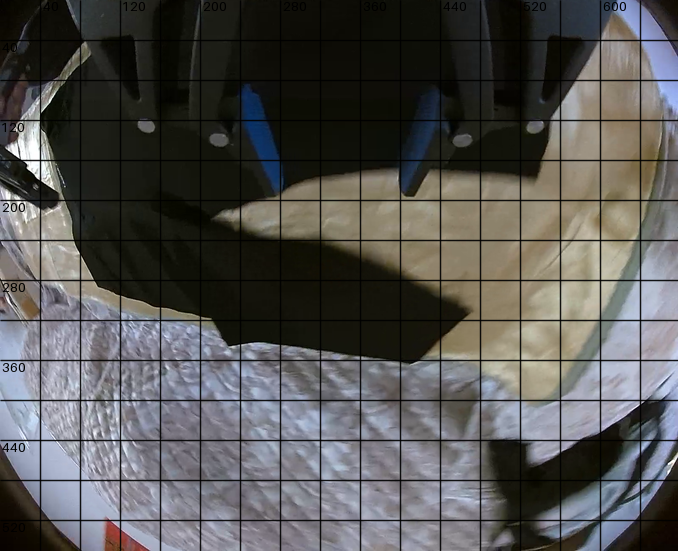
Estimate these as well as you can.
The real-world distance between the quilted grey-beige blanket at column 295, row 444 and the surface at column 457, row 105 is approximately 18.7 inches.
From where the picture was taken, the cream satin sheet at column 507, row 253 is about 8.4 inches away.
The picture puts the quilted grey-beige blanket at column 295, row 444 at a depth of 14.0 inches.
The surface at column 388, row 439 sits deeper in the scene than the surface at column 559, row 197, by 7.2 inches.
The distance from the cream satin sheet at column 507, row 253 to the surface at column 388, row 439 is 13.3 inches.
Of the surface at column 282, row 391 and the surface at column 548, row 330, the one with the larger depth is the surface at column 282, row 391.
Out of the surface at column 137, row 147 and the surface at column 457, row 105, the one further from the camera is the surface at column 137, row 147.
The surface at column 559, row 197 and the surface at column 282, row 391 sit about 18.7 inches from each other.
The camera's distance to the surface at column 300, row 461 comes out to 13.3 inches.
